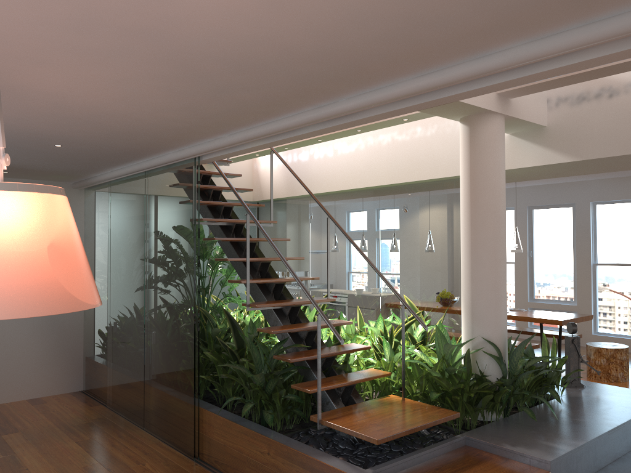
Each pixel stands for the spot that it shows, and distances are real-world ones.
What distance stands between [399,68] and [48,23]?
52.7 inches

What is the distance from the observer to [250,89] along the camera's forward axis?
2605 mm

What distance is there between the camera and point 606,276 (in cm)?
866

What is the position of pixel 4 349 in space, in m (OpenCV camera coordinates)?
(-3.23, 1.17, 5.68)

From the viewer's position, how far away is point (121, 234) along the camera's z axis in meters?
5.26

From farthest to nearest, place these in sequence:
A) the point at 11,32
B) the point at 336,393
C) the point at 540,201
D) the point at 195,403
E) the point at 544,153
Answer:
the point at 540,201, the point at 544,153, the point at 195,403, the point at 336,393, the point at 11,32

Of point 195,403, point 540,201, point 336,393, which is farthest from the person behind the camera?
point 540,201

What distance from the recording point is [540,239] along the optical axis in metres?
9.50

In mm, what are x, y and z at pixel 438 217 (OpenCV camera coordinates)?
(1224, -187, 5439)

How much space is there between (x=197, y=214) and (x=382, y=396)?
200 centimetres

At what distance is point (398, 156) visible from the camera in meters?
5.66

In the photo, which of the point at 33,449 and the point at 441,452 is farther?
the point at 33,449

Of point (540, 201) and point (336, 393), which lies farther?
point (540, 201)

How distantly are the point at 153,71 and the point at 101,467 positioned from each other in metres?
3.03

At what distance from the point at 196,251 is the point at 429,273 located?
2.47 m

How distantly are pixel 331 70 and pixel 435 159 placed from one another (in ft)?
10.4

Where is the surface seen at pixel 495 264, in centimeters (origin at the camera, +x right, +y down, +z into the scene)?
(131, 20, 397)

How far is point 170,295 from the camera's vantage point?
4.42 m

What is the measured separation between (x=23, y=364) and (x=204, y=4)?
17.6 feet

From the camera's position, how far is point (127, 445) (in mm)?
4427

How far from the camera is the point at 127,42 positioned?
201 cm

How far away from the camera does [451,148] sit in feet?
16.9

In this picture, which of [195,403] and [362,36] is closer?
[362,36]
